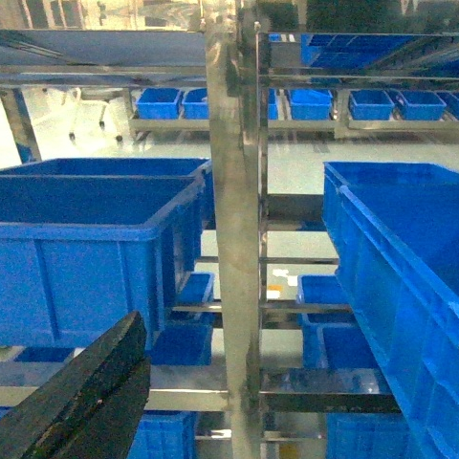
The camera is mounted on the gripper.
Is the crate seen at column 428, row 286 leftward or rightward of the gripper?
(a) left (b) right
(b)
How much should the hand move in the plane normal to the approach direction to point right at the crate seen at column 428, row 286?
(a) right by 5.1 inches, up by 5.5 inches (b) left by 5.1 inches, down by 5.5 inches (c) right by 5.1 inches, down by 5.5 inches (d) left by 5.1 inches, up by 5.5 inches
(c)
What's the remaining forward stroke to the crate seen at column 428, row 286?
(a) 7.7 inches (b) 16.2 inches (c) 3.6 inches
(a)
